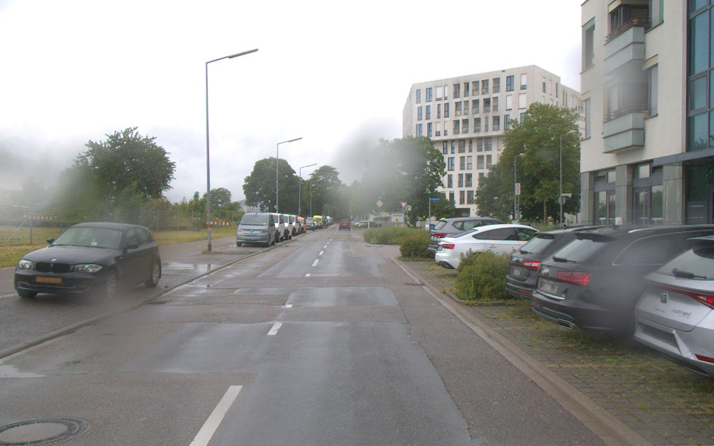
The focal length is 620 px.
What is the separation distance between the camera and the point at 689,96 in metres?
18.8

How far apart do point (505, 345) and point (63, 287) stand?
7917mm

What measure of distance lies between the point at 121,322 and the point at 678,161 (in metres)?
16.8

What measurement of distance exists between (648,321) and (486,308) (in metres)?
5.27

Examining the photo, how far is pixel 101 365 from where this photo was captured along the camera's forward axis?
6650 millimetres

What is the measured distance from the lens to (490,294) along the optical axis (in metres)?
12.2

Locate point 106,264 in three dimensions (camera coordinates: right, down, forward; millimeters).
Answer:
(-4670, 737, 11633)

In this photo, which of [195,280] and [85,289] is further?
[195,280]

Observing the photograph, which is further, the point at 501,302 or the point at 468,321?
the point at 501,302

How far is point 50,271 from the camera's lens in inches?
443

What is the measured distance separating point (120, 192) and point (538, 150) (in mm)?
52430

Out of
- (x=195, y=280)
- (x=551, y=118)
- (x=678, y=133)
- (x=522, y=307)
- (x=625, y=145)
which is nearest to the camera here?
(x=522, y=307)

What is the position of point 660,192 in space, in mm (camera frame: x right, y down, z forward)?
(10012, -956, 20531)

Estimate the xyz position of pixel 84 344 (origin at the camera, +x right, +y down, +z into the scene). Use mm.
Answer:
(-3354, 1425, 7696)

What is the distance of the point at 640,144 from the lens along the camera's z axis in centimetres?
2110

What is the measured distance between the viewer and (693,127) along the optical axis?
18784 millimetres

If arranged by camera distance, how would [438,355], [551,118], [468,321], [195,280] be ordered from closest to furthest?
[438,355]
[468,321]
[195,280]
[551,118]

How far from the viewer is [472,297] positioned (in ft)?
40.2

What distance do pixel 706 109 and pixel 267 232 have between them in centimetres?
2385

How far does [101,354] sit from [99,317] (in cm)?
313

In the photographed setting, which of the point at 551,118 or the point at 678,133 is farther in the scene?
the point at 551,118

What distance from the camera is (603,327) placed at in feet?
23.9

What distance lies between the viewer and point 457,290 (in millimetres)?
13088
